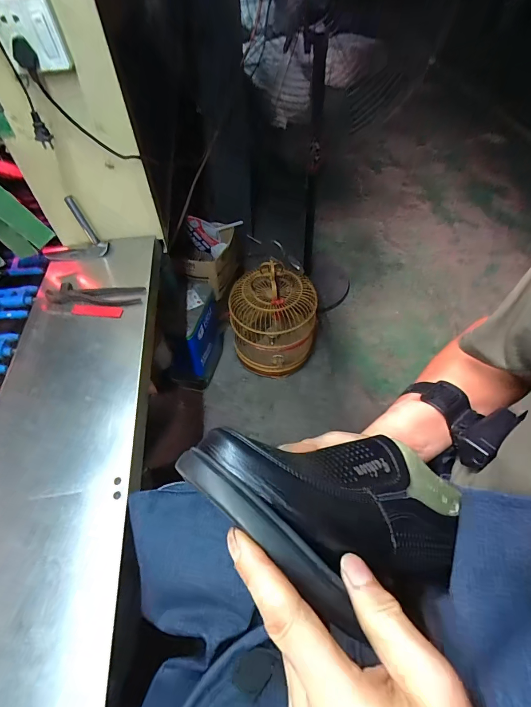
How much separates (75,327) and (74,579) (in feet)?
1.396

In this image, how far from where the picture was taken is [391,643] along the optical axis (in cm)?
16.2

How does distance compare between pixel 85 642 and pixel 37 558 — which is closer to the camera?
pixel 85 642

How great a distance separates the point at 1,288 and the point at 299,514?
0.888 meters

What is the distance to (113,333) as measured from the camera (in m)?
0.654

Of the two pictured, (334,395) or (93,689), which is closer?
(93,689)

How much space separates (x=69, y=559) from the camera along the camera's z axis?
43.3 centimetres

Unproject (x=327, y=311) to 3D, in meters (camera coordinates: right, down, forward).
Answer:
(0.326, -0.221, 1.795)

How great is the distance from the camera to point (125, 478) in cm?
49.2

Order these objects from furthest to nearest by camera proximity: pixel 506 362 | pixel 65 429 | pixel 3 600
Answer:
pixel 65 429
pixel 3 600
pixel 506 362

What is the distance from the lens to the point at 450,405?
357 mm

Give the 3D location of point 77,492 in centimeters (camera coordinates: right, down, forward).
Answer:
(-26.1, 19.3, 47.7)

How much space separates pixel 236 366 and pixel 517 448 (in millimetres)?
1290

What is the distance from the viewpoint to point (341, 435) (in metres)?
0.315

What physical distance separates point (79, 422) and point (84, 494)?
0.115m

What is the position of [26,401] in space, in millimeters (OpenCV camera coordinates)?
(-400, 81, 577)

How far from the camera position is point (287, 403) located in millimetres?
1385

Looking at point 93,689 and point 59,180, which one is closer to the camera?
point 93,689

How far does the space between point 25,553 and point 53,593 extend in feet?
0.214

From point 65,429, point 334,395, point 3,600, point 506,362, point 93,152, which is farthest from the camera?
point 334,395

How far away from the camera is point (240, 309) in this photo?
135.5 cm

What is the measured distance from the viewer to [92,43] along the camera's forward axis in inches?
21.40

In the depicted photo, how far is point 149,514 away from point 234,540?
298mm
